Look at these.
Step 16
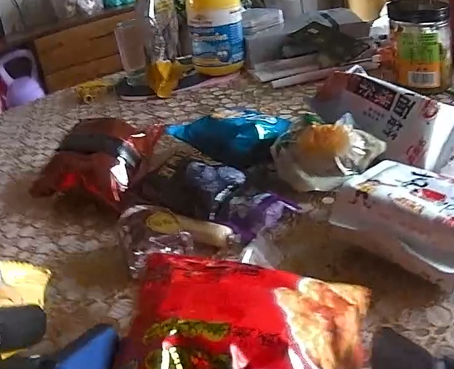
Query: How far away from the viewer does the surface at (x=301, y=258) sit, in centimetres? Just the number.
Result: 22.5
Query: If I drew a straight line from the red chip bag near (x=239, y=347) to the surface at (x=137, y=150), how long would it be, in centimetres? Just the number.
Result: 20.5
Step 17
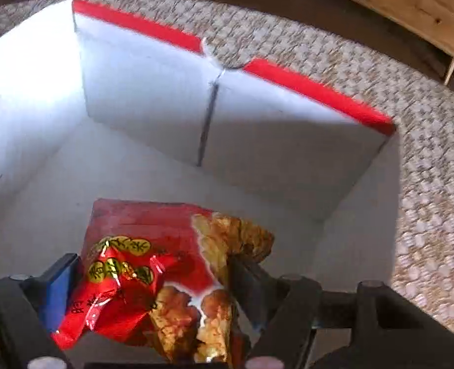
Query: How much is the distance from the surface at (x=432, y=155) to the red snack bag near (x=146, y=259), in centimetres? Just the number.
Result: 33.4
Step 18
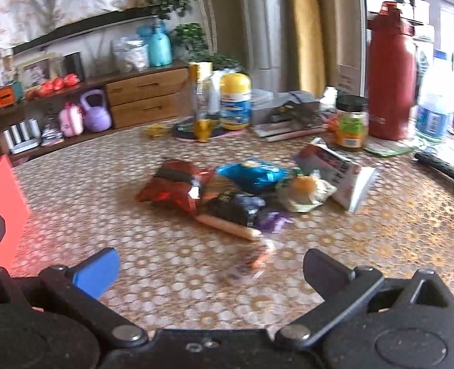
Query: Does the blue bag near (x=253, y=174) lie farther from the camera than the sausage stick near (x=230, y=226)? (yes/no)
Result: Yes.
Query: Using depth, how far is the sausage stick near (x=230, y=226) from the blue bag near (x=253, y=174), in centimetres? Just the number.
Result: 8.1
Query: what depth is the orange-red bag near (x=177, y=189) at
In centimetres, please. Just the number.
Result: 34.6
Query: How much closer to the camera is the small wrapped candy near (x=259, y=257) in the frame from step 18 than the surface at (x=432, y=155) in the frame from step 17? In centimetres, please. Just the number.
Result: 7.7
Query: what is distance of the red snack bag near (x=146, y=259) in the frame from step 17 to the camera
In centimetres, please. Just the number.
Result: 11.3
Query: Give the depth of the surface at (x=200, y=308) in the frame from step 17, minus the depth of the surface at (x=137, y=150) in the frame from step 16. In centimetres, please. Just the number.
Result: -19.2
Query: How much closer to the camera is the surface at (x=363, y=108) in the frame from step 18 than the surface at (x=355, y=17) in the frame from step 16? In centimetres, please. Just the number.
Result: 11.0
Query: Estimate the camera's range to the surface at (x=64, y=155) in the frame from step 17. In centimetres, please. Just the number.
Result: 25.0
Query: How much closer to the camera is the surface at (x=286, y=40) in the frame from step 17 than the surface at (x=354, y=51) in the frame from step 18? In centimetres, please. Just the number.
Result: 92.4
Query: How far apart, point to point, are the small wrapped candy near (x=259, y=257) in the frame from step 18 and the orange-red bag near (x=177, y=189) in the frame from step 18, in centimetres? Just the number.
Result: 13.7
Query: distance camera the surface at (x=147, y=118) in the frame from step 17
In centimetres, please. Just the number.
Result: 25.9
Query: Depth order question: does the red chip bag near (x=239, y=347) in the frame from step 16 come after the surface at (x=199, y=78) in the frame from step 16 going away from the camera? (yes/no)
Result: No.
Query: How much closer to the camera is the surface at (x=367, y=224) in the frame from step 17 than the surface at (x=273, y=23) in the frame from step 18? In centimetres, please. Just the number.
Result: 124.8
